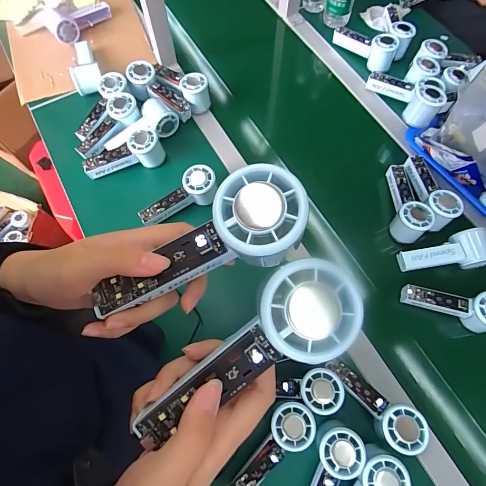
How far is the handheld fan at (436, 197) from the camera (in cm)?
60.2
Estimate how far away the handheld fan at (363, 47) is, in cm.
73.5
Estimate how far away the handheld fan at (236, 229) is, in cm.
21.4
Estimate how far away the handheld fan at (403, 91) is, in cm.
66.4
